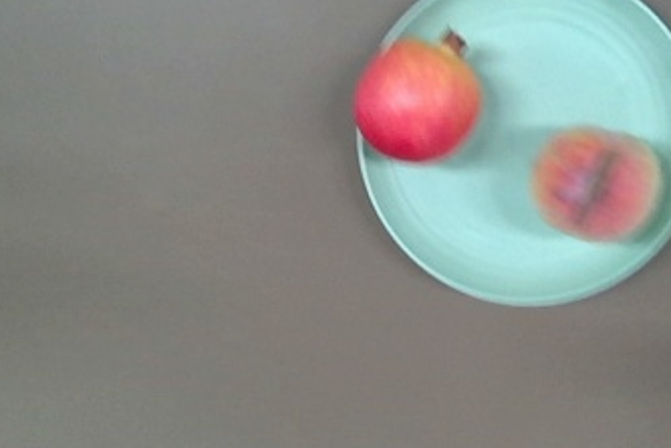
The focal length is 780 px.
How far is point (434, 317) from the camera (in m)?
0.580
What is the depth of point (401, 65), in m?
0.481
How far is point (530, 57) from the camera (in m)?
0.523
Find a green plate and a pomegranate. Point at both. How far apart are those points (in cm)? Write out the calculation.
Green plate: pixel (567, 49), depth ~ 51.8 cm
Pomegranate: pixel (420, 97), depth ~ 47.9 cm
Gap across the image ~ 10.5 cm
Depth gap = 51.8 - 47.9 = 3.9 cm
Total distance = sqrt(gap across the image**2 + depth gap**2) = sqrt(10.5**2 + 3.9**2) = 11.2 cm
